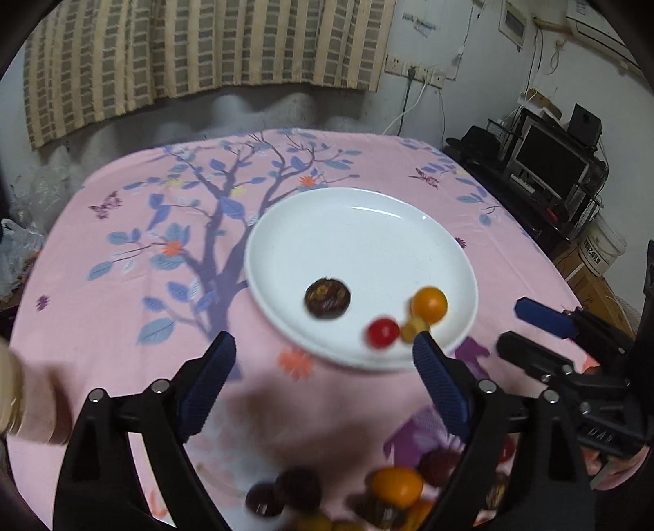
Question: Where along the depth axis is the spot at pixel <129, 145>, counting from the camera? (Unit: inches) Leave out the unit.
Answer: 26.2

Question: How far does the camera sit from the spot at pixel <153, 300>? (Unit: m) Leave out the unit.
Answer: 0.217

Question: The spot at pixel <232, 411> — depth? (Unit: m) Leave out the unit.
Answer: 0.167

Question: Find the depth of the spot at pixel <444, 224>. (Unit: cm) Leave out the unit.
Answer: 37.2

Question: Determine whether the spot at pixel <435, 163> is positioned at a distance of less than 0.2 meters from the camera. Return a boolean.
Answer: false

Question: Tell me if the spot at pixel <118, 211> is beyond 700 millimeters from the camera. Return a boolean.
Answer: false

